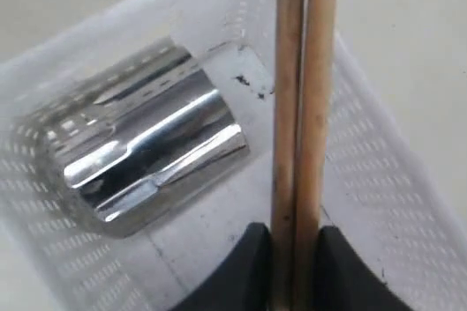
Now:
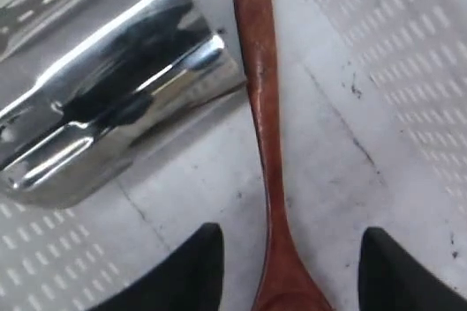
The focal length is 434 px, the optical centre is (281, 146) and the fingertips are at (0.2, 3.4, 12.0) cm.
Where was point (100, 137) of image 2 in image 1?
[162, 187]
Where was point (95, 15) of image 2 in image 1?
[166, 109]
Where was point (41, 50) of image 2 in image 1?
[132, 130]
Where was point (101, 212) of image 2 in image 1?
[130, 250]
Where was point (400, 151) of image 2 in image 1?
[347, 210]
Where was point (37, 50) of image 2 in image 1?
[129, 130]
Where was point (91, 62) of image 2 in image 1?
[163, 138]
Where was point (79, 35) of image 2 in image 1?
[156, 121]
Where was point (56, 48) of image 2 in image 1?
[142, 128]
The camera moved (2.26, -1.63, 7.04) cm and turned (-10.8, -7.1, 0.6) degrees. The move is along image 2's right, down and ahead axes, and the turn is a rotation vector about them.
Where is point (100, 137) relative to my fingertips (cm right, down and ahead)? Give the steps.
Same point in image 1: (162, 187)
Lens distortion: small
Without the rotation = (162, 187) rotated by (10.8, 7.1, -0.6) degrees = (218, 106)
Shift in x = 218 - 100 = 118 px
Pixels from centre = 218 - 281 = -63 px
Depth = (focal length * move right - pixels from centre * move ahead) / shift = (434 * 2.26 - (-63) * 7.04) / 118 = (980.84 - (-443.52)) / 118 = 1424.36 / 118 = 12.1 cm
Right of the camera = (x - centre x) * depth / focal length = (100 - 281) * 12.1 / 434 = -5.0 cm
Down from the camera = (y - centre y) * depth / focal length = (137 - 146) * 12.1 / 434 = -0.3 cm
From the fingertips = (right, down, depth) - fingertips = (-5.0, -0.3, 12.1) - (0.2, 3.4, 12.0) = (-5.2, -3.7, 0.1) cm
Between the fingers? no
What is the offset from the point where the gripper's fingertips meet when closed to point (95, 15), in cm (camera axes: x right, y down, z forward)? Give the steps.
Same point in image 1: (166, 109)
Lens distortion: small
Without the rotation = (166, 109) rotated by (10.8, 7.1, -0.6) degrees = (218, 27)
Shift in x = 218 - 95 = 123 px
Pixels from centre = 218 - 281 = -63 px
Depth = (focal length * move right - pixels from centre * move ahead) / shift = (434 * 2.26 - (-63) * 7.04) / 123 = (980.84 - (-443.52)) / 123 = 1424.36 / 123 = 11.6 cm
Right of the camera = (x - centre x) * depth / focal length = (95 - 281) * 11.6 / 434 = -5.0 cm
Down from the camera = (y - centre y) * depth / focal length = (15 - 146) * 11.6 / 434 = -3.5 cm
From the fingertips = (right, down, depth) - fingertips = (-5.0, -3.5, 11.6) - (0.2, 3.4, 12.0) = (-5.2, -6.9, -0.4) cm
Between the fingers? no
